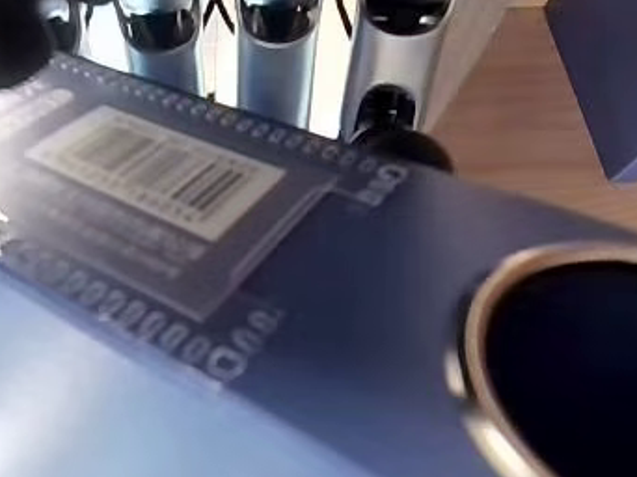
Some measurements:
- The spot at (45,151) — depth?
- 0.082 m
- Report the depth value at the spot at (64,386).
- 0.072 m
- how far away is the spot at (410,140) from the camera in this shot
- 0.111 m
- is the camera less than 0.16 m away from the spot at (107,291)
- yes
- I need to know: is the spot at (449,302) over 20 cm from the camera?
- no
